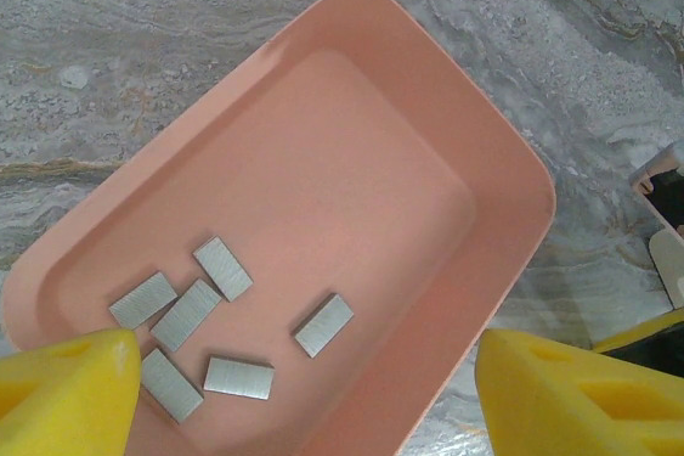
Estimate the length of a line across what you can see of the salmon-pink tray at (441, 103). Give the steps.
True size ≈ 13.1 cm
Opposite edges: (166, 129), (424, 412)
Size in pixels = sqrt((424 - 166)^2 + (412 - 129)^2) = 383 px
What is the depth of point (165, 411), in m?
0.178
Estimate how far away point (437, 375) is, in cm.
17.1
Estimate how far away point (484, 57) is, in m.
0.258
